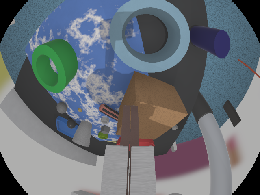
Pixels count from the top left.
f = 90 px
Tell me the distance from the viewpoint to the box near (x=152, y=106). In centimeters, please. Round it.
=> Around 12 centimeters.
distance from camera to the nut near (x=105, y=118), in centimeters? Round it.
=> Around 28 centimeters.
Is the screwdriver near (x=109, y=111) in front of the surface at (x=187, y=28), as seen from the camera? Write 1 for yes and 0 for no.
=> 0
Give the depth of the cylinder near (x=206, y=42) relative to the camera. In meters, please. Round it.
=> Around 0.07 meters.
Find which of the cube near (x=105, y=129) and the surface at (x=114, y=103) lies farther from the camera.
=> The cube near (x=105, y=129).
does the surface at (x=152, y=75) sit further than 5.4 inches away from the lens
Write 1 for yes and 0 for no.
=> 1
